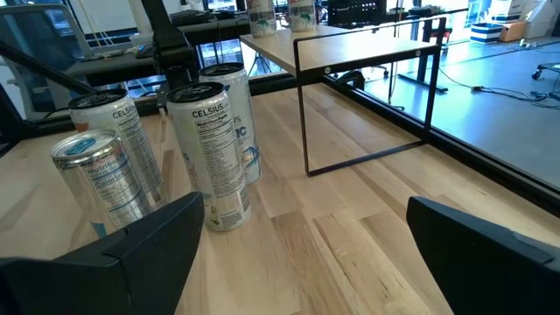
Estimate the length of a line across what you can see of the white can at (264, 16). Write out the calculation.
True size ≈ 5.4 cm
Edge pixels: (250, 19), (275, 15)
Size in the image = √((275 − 250)² + (19 − 15)²) = 25 px
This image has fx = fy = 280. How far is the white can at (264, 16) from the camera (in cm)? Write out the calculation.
Depth = focal length × true size / size in the image = 280 × 5.4 / 25 = 60.5 cm
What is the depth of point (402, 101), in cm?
287.0
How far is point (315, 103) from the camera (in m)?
0.641
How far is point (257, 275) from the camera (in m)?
0.268
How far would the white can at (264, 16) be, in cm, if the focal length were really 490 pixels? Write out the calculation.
Depth = focal length × true size / size in the image = 490 × 5.4 / 25 = 105.8 cm
